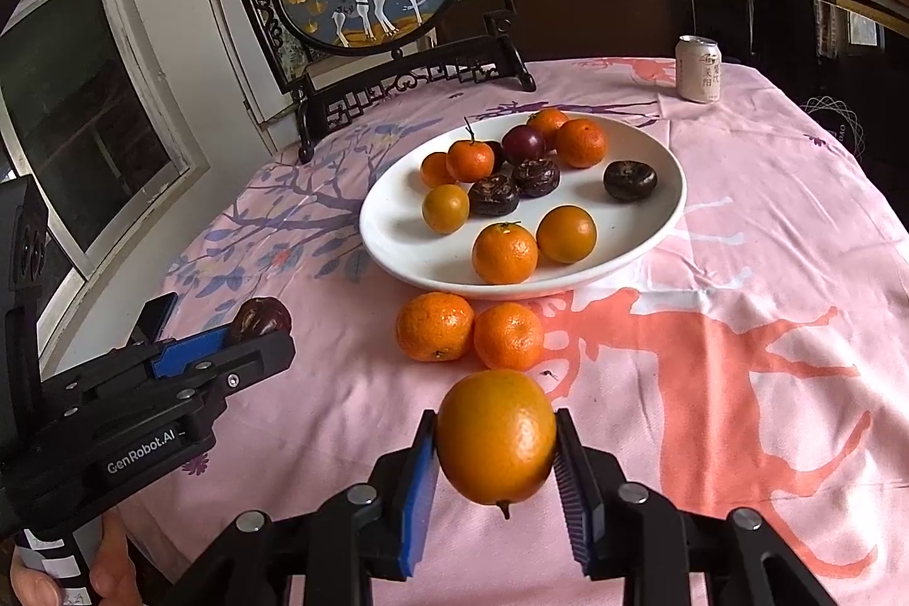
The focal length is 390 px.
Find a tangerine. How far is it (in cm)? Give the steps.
Position in the image: (432, 322)
Opposite edges: (395, 327), (471, 327)
Apparent size = 471 - 395 = 76 px
Actual size: about 4.2 cm
Distance = focal length * actual size / apparent size = 390 * 4.2 / 76 = 21.6 cm
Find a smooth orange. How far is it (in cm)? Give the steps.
Position in the image: (509, 330)
Opposite edges: (473, 333), (542, 339)
Apparent size = sqrt((542 - 473)^2 + (339 - 333)^2) = 69 px
Actual size: about 3.6 cm
Distance = focal length * actual size / apparent size = 390 * 3.6 / 69 = 20.3 cm
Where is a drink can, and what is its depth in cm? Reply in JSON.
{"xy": [698, 57], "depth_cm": 36.1}
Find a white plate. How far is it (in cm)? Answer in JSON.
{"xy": [425, 259], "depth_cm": 27.7}
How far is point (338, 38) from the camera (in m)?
0.446
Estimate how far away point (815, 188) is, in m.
0.254
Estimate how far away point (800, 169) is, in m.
0.275
